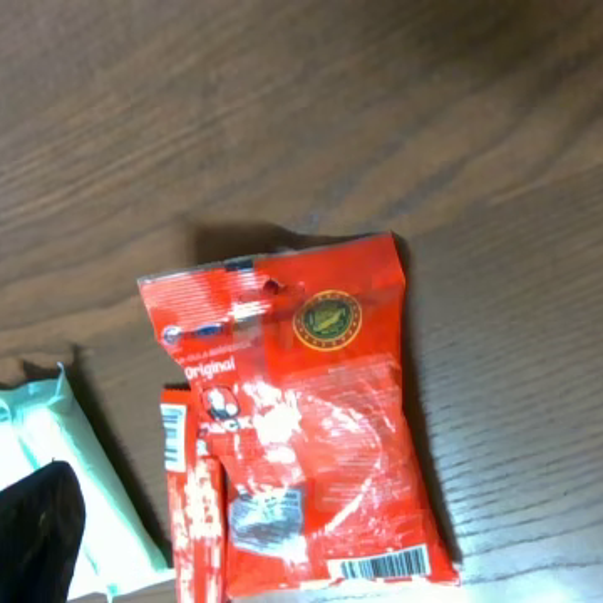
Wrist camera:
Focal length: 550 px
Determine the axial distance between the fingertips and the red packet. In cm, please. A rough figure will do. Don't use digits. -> Eleven centimetres.
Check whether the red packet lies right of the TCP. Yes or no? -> No.
